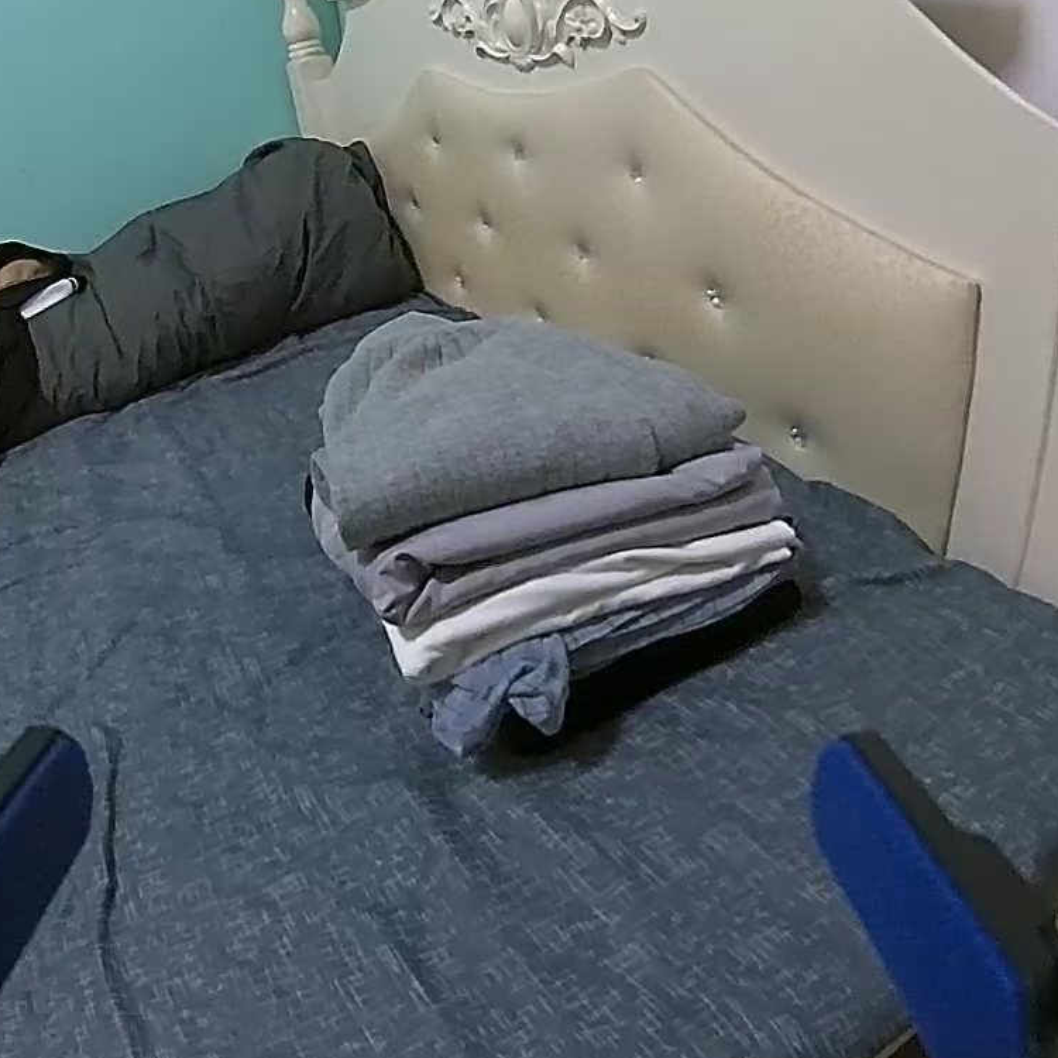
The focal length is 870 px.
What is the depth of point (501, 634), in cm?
47.5
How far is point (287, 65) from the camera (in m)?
1.413
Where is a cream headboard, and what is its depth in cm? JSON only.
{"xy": [638, 78], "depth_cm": 69.2}
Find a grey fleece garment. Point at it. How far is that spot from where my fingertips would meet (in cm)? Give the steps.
Where the fingertips would meet: at (455, 721), depth ≈ 12.9 cm
Grey fleece garment: at (442, 422), depth ≈ 49.6 cm
Forward = object depth - fingertip depth = 49.6 - 12.9 = 36.7 cm
Right of the fingertips ≈ -0.5 cm
Down from the fingertips ≈ -7.1 cm
Distance = √(forward² + right² + down²) = √(36.7² + (-0.5)² + (-7.1)²) = 37.4 cm
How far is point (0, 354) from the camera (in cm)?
106.1
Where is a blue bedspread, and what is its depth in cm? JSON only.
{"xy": [356, 1007], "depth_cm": 38.5}
